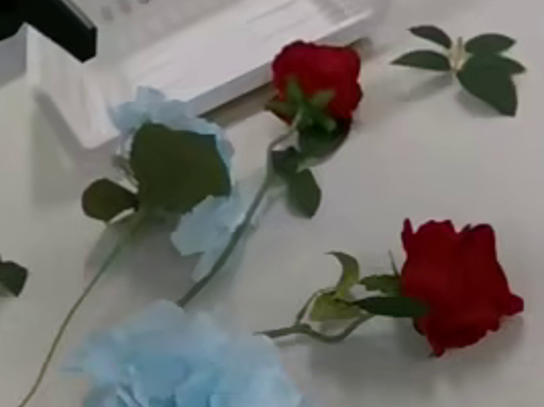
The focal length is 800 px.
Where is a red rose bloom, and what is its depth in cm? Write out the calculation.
Location: (461, 287)
Opposite edges: (431, 223), (480, 339)
Apparent span = sqrt((480 - 431)^2 + (339 - 223)^2) = 126 px
True span: about 7.8 cm
Depth = focal length * true span / apparent span = 800 * 7.8 / 126 = 49.5 cm
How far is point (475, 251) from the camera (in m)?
0.48
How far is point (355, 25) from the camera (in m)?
0.81
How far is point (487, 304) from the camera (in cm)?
47.5
